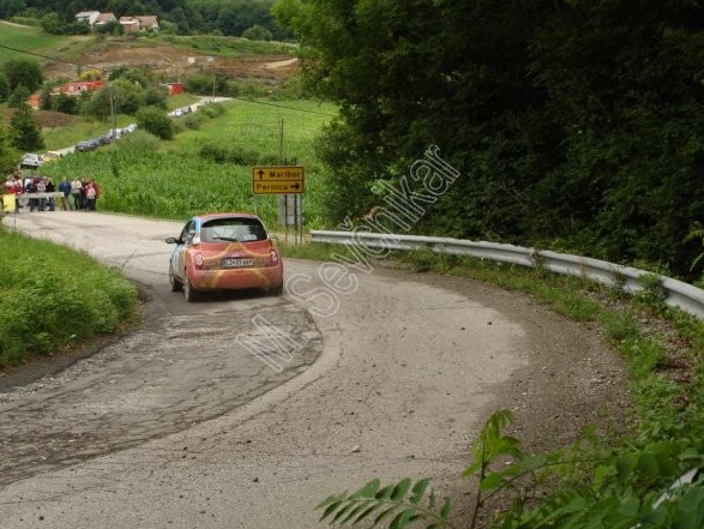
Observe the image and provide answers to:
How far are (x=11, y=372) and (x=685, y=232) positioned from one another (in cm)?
994

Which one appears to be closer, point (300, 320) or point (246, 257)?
point (300, 320)

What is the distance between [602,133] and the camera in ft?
52.1

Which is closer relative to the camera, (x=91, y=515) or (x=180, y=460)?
(x=91, y=515)

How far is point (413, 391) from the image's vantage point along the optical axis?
340 inches

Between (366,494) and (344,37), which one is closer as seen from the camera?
(366,494)

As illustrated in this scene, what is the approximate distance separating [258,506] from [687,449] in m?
2.95

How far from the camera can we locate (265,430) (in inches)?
299

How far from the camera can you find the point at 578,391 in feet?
26.8

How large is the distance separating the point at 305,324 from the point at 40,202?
37459 millimetres

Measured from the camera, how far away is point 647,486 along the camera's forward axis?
3.05 metres

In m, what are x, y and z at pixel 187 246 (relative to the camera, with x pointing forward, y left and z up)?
(16.61, 3.14, 0.34)

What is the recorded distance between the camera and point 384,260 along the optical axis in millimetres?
20097

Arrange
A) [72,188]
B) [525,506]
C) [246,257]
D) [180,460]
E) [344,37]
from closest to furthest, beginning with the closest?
[525,506] < [180,460] < [246,257] < [344,37] < [72,188]

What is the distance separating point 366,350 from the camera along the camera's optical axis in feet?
35.1

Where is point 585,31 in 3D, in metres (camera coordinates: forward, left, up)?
(16.23, -4.36, 4.34)

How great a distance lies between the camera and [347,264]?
20156 millimetres

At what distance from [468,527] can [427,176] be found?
16.0 m

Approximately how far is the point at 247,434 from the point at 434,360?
10.1 feet

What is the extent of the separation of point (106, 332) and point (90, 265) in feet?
14.8

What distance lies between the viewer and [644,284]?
37.6ft

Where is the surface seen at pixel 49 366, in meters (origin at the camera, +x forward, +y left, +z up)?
(10.54, 3.66, -1.24)

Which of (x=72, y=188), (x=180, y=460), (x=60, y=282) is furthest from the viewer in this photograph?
(x=72, y=188)
